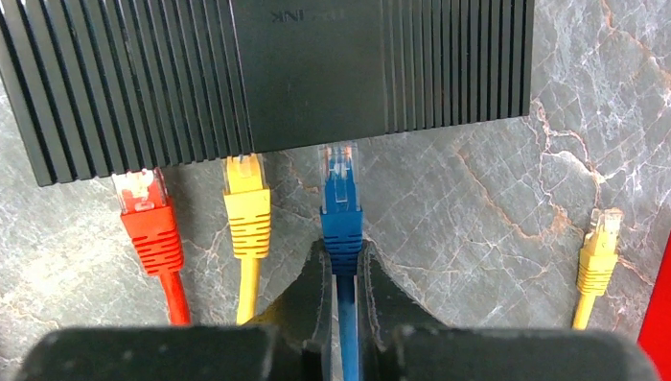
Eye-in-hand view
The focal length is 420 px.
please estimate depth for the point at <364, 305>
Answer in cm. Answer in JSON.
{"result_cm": 8.8}
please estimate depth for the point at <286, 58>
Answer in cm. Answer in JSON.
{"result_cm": 10.8}
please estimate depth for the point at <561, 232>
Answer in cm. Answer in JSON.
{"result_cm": 18.8}
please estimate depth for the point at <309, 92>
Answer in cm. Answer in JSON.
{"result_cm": 11.2}
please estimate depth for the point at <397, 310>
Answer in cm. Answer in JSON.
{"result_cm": 8.3}
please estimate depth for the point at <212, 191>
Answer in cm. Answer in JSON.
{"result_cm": 13.7}
